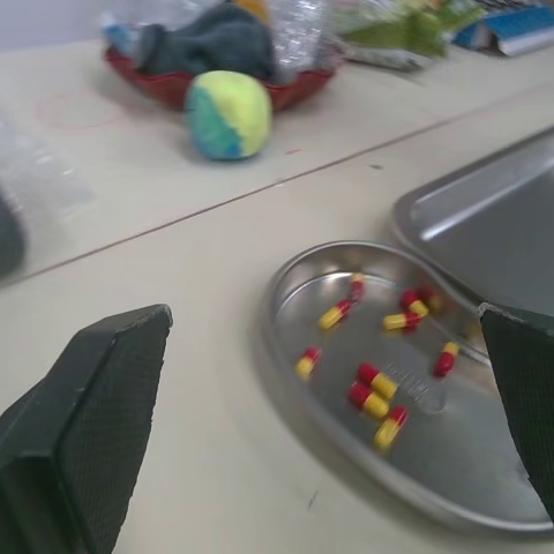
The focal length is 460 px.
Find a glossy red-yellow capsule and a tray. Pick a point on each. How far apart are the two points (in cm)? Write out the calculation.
Glossy red-yellow capsule: at (371, 375), depth ~ 22.1 cm
Tray: at (453, 462), depth ~ 19.7 cm
Difference across the image ~ 4.6 cm
Depth difference = 22.1 - 19.7 = 2.4 cm
Straight-line distance = sqrt(difference across the image**2 + depth difference**2) = sqrt(4.6**2 + 2.4**2) = 5.2 cm
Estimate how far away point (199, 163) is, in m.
0.36
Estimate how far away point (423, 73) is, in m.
0.57
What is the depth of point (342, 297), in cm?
26.5
